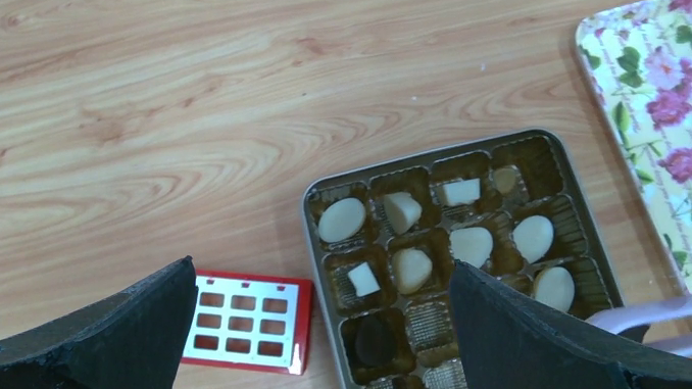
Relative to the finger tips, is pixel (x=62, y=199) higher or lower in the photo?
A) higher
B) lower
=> A
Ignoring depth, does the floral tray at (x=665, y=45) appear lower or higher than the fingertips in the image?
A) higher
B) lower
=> A
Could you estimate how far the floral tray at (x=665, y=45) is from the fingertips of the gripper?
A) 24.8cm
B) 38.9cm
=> B
